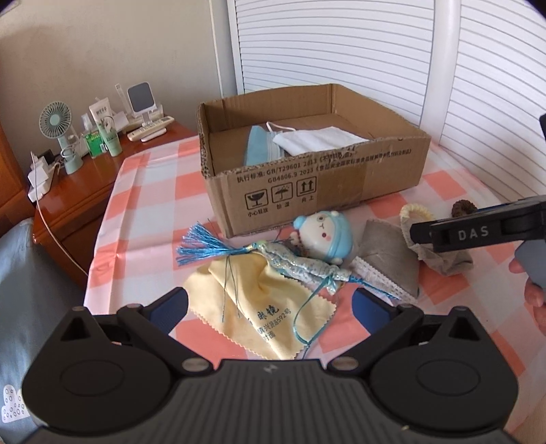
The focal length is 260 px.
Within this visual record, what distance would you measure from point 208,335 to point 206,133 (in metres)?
0.29

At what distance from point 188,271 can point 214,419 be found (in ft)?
0.68

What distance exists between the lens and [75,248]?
0.47m

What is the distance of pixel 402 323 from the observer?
0.08 metres

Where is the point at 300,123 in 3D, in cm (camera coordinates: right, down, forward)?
(5.2, -18.6, 41.6)

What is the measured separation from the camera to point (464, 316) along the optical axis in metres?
0.07

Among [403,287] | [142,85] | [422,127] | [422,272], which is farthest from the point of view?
[142,85]

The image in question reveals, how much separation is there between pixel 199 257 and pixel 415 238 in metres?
0.20

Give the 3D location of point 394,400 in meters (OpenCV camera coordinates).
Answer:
(0.028, 0.038, 0.043)

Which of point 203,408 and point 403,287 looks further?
point 403,287

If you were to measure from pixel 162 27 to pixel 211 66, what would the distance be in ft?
0.87

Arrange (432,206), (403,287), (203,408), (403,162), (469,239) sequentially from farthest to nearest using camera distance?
(432,206) → (403,162) → (403,287) → (469,239) → (203,408)

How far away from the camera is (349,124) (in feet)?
1.31

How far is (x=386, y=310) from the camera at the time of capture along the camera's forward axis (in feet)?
0.32

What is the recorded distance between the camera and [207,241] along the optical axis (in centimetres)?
25.4

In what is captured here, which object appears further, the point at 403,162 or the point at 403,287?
the point at 403,162

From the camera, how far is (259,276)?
0.21 meters

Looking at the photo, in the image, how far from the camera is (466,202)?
0.816 ft

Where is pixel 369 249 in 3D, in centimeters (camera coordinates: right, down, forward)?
(8.9, 1.8, 21.8)

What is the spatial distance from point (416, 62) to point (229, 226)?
504 millimetres

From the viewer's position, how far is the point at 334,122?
41.2 cm

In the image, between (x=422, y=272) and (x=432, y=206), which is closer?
(x=422, y=272)

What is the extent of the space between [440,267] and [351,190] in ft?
0.40
